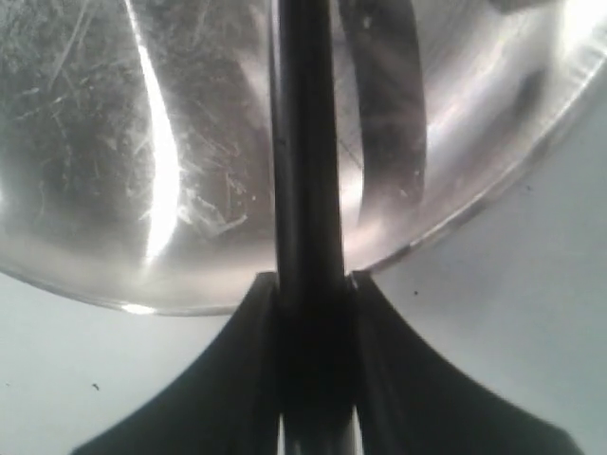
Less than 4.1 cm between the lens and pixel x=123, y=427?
no
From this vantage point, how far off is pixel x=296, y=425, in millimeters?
Pixel x=296, y=425 sits about 100 mm away.
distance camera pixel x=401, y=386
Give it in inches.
I'd estimate 2.8 in.
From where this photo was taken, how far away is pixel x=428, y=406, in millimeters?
67 mm, roughly.
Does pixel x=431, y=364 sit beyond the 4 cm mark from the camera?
yes
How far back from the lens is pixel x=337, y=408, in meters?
0.099 m, roughly.
